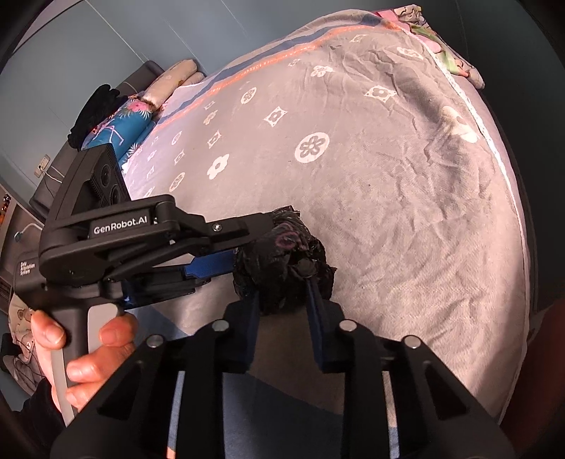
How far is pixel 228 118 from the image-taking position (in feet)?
1.275

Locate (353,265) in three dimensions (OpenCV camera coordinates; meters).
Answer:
(0.046, 0.024, 0.138)

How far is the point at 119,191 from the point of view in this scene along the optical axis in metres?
0.141

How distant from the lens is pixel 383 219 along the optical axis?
0.465ft

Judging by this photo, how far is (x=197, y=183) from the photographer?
1.075 ft

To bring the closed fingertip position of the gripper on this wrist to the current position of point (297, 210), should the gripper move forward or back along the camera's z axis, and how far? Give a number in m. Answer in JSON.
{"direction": "forward", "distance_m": 0.061}

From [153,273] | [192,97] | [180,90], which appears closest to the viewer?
[153,273]

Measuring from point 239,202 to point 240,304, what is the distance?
0.162 meters

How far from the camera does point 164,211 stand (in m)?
0.085

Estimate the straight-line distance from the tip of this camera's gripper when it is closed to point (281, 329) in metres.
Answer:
0.034

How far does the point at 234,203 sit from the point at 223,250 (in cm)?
12.8

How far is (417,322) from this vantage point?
9.7 cm

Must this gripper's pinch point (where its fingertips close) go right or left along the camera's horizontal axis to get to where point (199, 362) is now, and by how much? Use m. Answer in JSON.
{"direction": "left", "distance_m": 0.028}

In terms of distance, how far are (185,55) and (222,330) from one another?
91.19 inches

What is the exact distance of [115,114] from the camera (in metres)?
1.031

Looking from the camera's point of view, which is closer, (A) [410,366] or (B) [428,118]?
(A) [410,366]

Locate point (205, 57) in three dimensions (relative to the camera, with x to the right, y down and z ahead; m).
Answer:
(-0.705, -1.547, 1.398)

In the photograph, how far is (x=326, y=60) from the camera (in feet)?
1.015

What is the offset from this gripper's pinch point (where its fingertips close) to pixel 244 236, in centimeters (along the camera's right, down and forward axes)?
(-2.5, -3.2, 0.0)

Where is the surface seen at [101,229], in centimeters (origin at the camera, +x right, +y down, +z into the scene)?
(-8.2, 0.0, 7.2)

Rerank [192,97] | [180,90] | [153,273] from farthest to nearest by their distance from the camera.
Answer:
[180,90] → [192,97] → [153,273]

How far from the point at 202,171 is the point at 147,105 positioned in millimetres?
1437

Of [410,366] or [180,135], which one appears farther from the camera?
[180,135]

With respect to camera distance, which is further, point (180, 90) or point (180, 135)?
point (180, 90)

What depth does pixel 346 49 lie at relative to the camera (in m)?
0.279

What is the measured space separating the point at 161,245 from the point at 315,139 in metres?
0.195

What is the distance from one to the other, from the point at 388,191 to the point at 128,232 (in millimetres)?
168
